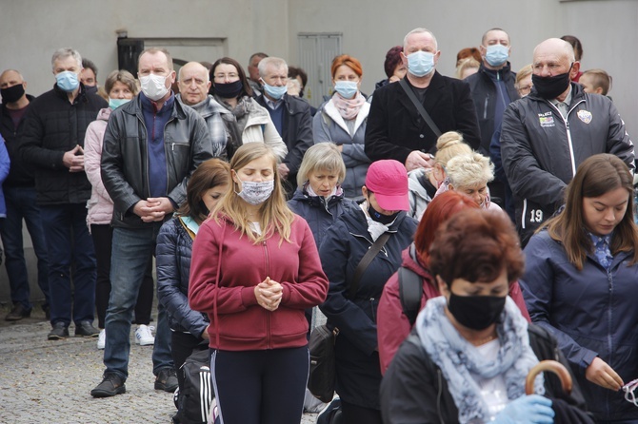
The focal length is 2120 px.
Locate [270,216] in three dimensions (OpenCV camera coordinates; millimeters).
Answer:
(-246, 22, 10859)

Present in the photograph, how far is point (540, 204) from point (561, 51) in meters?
1.09

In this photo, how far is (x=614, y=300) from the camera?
957 cm

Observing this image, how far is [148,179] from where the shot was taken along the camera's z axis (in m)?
15.6

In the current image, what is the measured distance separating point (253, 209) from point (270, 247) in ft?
1.18

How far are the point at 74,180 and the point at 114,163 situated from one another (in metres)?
4.24

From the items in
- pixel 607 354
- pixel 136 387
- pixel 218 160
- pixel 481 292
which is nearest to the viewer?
pixel 481 292

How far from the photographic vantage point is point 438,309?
269 inches

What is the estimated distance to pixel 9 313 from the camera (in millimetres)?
22859

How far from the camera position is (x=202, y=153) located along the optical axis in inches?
623

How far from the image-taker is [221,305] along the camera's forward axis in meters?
10.4

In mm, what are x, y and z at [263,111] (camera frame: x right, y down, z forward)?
(-494, -890, 18797)

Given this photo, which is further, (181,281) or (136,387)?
(136,387)

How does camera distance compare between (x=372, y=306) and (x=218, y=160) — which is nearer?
(x=372, y=306)

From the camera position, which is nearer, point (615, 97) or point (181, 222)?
point (181, 222)

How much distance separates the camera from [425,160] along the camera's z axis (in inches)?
630

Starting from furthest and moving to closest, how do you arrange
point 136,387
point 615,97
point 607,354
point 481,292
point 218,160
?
point 615,97
point 136,387
point 218,160
point 607,354
point 481,292

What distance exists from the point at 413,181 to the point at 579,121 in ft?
4.96

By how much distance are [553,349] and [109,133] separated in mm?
8853

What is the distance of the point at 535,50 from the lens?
1526 centimetres

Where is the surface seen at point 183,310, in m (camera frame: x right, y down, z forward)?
(-0.84, 0.61, 13.15)

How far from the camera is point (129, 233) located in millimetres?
15680

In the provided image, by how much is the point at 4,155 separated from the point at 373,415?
34.0 feet
